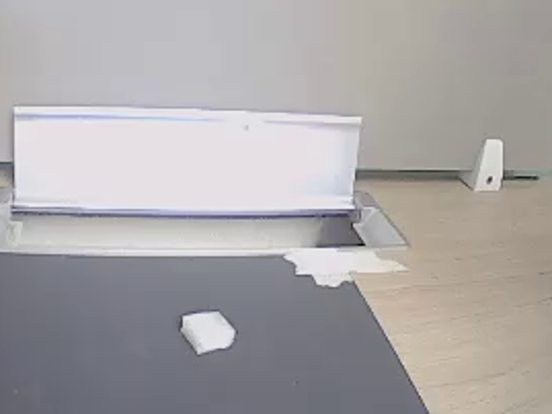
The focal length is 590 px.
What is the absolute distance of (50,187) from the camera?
0.480 meters

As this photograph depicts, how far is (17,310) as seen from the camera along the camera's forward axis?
0.333 metres

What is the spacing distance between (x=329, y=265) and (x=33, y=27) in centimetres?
30.5

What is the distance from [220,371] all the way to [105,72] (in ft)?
0.910

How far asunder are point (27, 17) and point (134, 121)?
12.9cm

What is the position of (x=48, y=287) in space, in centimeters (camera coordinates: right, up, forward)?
(-14.8, -5.6, 36.0)

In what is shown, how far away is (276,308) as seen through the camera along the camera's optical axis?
15.09 inches

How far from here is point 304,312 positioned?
1.253ft

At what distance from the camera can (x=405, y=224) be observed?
20.51 inches

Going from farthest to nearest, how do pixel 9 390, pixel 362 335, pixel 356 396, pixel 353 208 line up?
pixel 353 208, pixel 362 335, pixel 356 396, pixel 9 390

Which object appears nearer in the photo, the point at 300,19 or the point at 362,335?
the point at 362,335

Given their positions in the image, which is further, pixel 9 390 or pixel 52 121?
pixel 52 121

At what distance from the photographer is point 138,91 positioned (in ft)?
1.579

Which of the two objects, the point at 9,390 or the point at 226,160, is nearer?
the point at 9,390

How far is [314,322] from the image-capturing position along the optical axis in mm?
373

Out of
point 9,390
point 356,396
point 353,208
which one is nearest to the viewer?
point 9,390

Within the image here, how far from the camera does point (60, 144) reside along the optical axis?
18.47 inches

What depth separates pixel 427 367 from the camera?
0.341m

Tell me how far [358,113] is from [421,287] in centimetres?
19.4

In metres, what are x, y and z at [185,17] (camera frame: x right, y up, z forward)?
(-0.072, 0.156, 0.461)

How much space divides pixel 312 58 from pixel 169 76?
128mm

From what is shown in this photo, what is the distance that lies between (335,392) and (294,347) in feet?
0.153

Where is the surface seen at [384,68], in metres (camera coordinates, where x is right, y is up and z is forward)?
(0.106, 0.128, 0.528)
